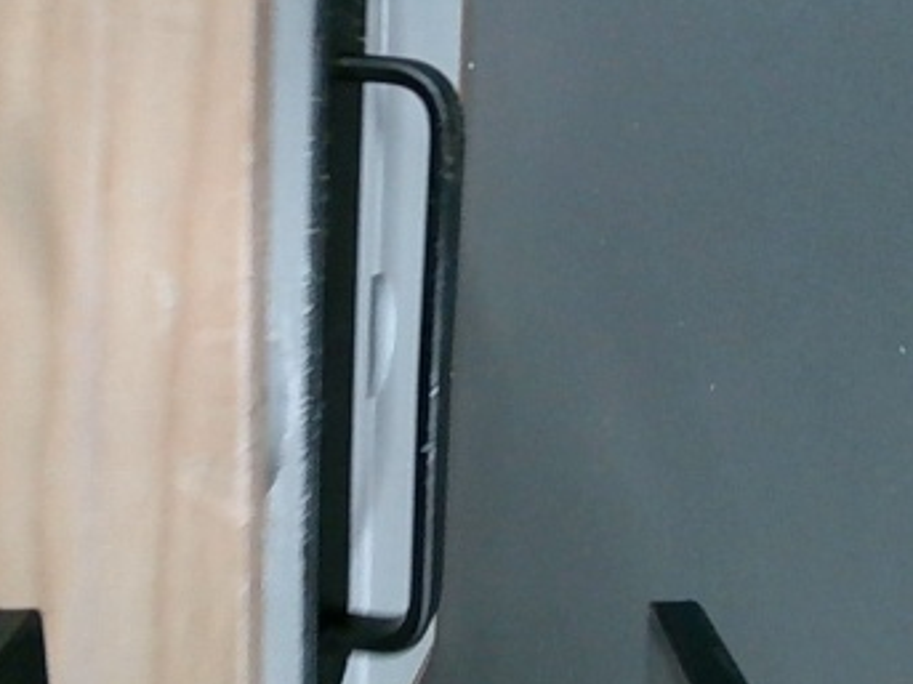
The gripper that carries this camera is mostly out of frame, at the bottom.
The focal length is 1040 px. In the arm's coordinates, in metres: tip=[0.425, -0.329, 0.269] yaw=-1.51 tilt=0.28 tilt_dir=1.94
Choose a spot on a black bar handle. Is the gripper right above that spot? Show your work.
Black bar handle: at (435, 355)
Where the gripper would land: (565, 319)
Offset right in the picture ≈ -0.015 m
Offset up in the picture ≈ 0.024 m, after correcting for the viewing angle (in raw pixels, the point is below the landing spot)
Picture right, in the arm's axes = (cos(yaw), sin(yaw)) = (cos(-1.51), sin(-1.51)) = (0.061, -0.998)
Picture up, in the arm's axes = (-sin(yaw), cos(yaw)) = (0.998, 0.061)
Move = offset right × picture right + offset up × picture up = -0.015 × (0.061, -0.998) + 0.024 × (0.998, 0.061) = (0.023, 0.016) m
New position = tip + move = (0.425, -0.329) + (0.023, 0.016) = (0.448, -0.313) m
Length of the move = √(0.023² + 0.016²) = 0.028 m
Lined up (within 0.02 m)? 0.028 ≥ 0.02, so no
